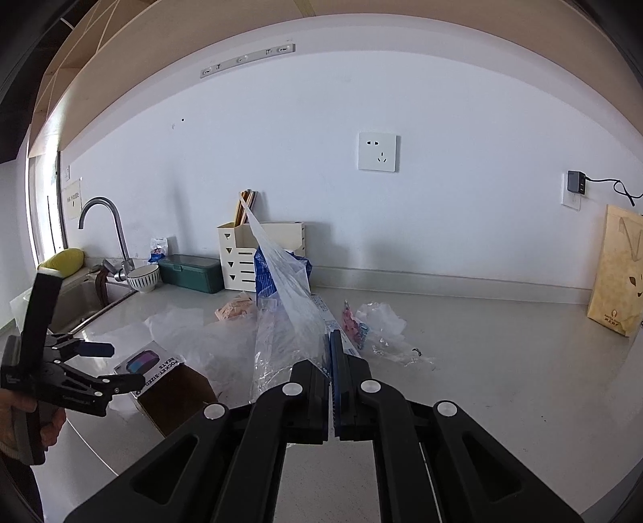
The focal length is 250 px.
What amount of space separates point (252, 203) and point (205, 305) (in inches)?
11.34

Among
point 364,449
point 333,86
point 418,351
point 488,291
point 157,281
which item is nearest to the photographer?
point 364,449

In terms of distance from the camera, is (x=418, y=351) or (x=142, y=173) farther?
(x=142, y=173)

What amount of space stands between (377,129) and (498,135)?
314 millimetres

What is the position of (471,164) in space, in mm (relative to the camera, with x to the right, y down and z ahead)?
(353, -267, 471)

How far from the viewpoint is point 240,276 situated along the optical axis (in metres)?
0.60

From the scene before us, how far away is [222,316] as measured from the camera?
460 mm

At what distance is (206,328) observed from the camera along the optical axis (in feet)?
1.50

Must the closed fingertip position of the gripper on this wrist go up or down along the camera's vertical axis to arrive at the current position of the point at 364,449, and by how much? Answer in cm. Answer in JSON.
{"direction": "down", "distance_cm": 16.2}

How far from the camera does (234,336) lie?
0.44 metres

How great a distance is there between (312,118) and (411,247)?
0.40 meters

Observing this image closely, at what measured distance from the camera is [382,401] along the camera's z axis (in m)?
0.07

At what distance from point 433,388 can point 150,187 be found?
3.163 ft

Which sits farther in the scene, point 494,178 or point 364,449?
point 494,178

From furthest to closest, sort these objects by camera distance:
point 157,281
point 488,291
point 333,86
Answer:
point 157,281 > point 488,291 > point 333,86

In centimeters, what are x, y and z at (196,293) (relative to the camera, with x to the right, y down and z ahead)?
(-34.5, 4.6, 61.1)

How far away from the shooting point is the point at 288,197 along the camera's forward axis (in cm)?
59.7

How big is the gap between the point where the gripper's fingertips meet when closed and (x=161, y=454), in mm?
99

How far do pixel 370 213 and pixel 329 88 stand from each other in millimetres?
332

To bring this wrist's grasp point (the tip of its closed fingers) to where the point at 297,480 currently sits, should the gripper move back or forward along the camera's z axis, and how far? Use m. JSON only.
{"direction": "forward", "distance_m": 0.065}

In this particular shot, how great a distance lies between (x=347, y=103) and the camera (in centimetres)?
47.9

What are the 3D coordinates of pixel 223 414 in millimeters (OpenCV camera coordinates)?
(-30, 41, 61)

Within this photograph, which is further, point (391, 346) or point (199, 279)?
point (199, 279)

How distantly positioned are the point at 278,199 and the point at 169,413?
531mm

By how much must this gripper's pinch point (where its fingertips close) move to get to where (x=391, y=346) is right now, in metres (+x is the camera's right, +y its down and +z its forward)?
(0.117, 0.084, 0.281)

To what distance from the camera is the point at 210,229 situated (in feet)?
2.22

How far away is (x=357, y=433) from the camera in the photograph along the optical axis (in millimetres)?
65
